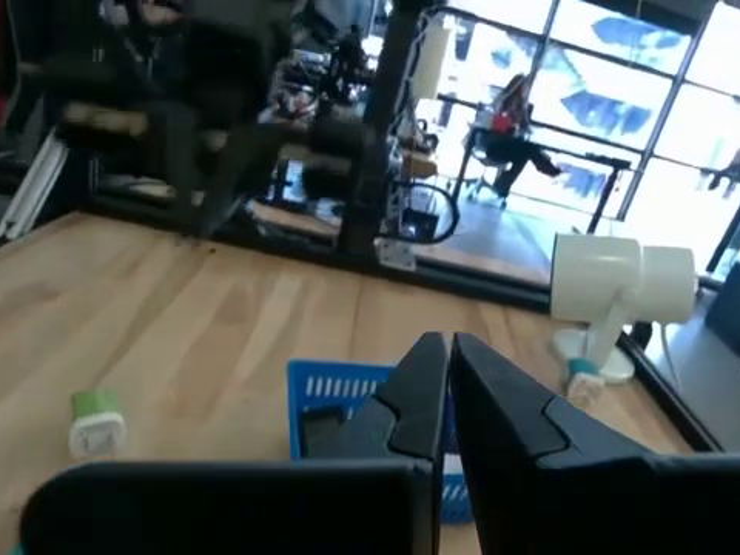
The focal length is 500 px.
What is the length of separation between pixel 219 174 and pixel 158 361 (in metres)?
0.209

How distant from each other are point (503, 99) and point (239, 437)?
3.951 m

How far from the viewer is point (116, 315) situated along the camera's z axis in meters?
0.476

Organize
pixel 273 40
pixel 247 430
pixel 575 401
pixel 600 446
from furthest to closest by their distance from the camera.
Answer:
pixel 575 401 → pixel 247 430 → pixel 273 40 → pixel 600 446

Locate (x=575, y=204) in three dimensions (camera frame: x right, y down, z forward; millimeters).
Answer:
(1717, -610, 4046)

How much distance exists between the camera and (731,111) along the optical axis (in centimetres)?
365.6

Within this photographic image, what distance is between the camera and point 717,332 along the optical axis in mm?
3084

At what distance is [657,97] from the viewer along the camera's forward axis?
3759 mm

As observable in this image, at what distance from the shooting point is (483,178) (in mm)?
3902

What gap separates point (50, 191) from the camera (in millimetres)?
617

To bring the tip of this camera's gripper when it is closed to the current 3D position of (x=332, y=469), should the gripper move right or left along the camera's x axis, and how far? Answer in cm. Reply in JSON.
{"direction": "left", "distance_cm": 2.2}

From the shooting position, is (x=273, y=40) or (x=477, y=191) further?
(x=477, y=191)

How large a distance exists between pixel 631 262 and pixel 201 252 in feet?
1.652

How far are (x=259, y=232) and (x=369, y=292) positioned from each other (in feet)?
0.550

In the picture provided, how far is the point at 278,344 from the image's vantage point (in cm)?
49.1

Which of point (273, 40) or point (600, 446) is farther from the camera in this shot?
point (273, 40)

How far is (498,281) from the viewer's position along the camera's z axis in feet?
2.410

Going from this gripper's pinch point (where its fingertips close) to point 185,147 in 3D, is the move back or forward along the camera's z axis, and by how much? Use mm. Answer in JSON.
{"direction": "forward", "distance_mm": 186}

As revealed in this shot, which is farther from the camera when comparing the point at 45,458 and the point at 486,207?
the point at 486,207

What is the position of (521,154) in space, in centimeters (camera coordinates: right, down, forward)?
(118.7, -95.5, 381.7)

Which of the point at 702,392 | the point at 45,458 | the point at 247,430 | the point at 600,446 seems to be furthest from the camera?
the point at 702,392

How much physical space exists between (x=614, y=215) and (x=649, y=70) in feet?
3.779

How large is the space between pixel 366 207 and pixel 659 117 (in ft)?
13.339

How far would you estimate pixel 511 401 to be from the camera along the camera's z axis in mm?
71

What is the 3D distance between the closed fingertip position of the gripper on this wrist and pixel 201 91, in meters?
0.264

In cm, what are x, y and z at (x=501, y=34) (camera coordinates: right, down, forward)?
(102.8, -188.9, 379.9)

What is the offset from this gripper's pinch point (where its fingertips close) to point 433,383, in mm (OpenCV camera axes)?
(-9, -1, -29)
